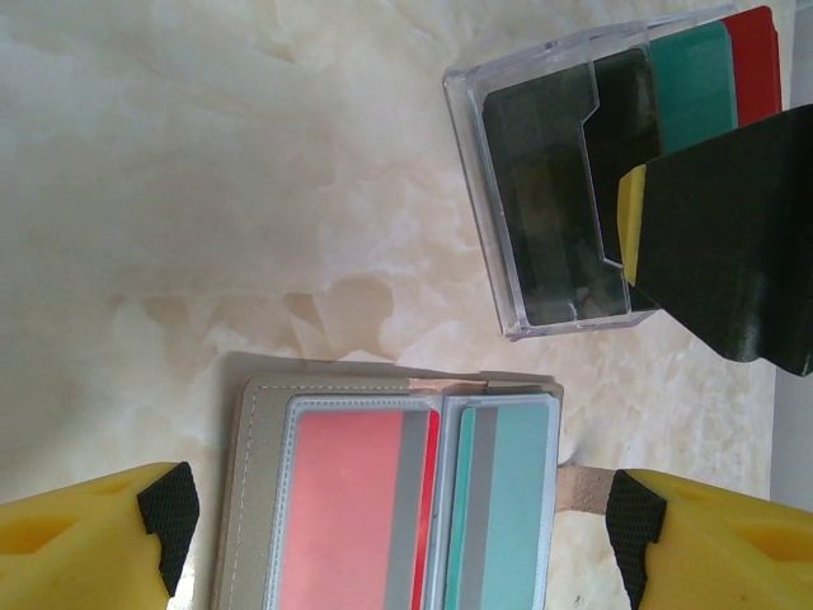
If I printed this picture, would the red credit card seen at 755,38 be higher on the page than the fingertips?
yes
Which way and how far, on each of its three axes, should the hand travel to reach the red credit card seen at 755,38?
13.1 cm right, 8.2 cm up, 14.2 cm forward
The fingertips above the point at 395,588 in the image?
yes
